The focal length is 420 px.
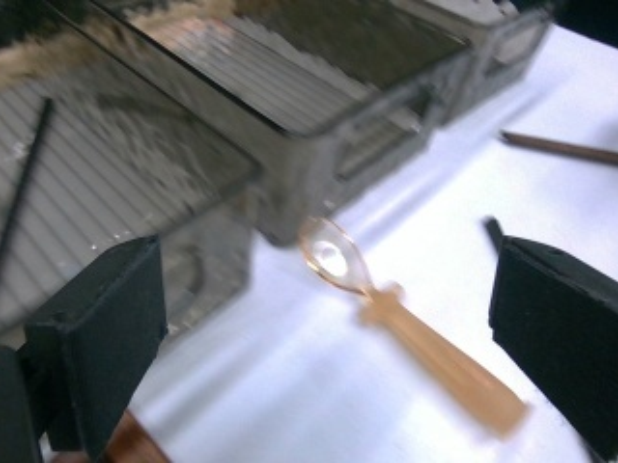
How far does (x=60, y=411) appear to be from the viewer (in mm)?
63

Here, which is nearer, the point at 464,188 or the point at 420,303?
the point at 420,303

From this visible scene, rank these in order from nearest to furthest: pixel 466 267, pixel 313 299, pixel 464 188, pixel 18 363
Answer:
pixel 18 363
pixel 313 299
pixel 466 267
pixel 464 188

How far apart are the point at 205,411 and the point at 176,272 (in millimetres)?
63

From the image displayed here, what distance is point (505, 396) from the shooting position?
17.8 centimetres

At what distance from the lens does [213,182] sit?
18.9cm

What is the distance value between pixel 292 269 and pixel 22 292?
130 mm

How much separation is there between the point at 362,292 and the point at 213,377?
0.082 m

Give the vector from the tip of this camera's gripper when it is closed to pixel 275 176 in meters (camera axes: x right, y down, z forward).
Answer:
(-0.021, -0.033, 0.080)

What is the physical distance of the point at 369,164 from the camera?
0.787 ft

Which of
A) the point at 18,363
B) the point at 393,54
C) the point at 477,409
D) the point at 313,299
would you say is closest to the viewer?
the point at 18,363

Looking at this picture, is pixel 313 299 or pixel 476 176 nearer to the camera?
pixel 313 299

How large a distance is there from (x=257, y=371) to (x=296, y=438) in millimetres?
32

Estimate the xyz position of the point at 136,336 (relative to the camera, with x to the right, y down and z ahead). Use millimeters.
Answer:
(-34, 21, 80)

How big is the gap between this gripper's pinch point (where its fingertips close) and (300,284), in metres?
0.104

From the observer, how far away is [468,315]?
0.218 metres

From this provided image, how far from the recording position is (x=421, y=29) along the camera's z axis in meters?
0.279

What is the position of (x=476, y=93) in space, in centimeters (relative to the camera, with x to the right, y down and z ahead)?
(12.7, -10.5, 32.4)

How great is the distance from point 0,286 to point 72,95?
13.6 cm

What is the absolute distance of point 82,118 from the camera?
272 mm

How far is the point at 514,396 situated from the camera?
0.585 ft

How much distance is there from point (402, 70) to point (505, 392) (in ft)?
0.732

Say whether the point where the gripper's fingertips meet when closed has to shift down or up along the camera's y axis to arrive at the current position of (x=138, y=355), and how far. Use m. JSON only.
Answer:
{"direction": "down", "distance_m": 0.017}

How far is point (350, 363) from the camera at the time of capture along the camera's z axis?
0.632ft

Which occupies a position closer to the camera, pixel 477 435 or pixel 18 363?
pixel 18 363

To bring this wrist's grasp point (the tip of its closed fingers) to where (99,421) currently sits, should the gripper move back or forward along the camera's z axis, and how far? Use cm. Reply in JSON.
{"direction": "back", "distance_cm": 4.6}

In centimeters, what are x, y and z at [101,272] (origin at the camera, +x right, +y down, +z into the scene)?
(-3.8, 0.8, 7.6)
